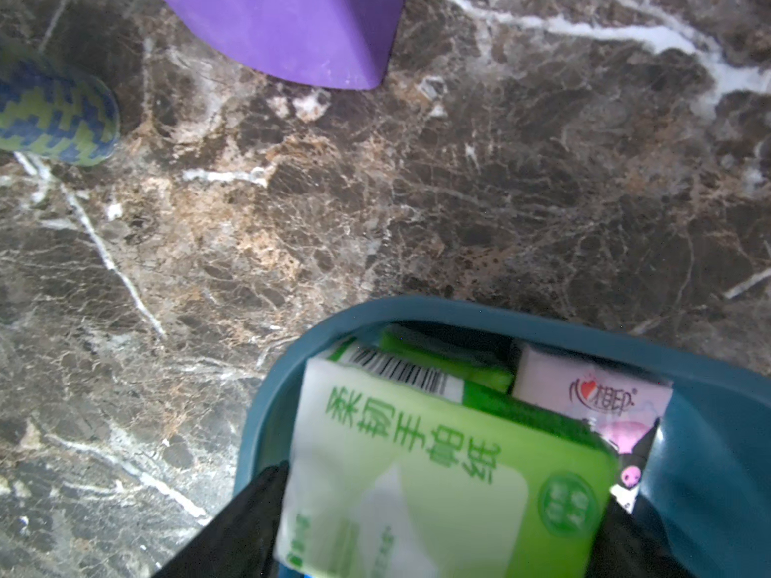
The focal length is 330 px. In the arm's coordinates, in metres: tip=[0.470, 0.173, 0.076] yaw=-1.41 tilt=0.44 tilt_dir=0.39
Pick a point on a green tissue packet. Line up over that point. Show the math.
Green tissue packet: at (411, 447)
Spot straight below the gripper: (420, 479)
Offset right in the picture ≈ 0.002 m
Offset up in the picture ≈ 0.022 m
Picture right, in the arm's axes = (cos(yaw), sin(yaw)) = (cos(-1.41), sin(-1.41)) = (0.160, -0.987)
Picture up, in the arm's axes = (-sin(yaw), cos(yaw)) = (0.987, 0.160)
Move = offset right · picture right + offset up · picture up = 0.002 · (0.160, -0.987) + 0.022 · (0.987, 0.160) = (0.022, 0.002) m
New position = tip + move = (0.470, 0.173) + (0.022, 0.002) = (0.492, 0.175) m
Distance to move = √(0.022² + 0.002²) = 0.022 m
Already lined up (within 0.02 m)? 0.022 ≥ 0.02, so no
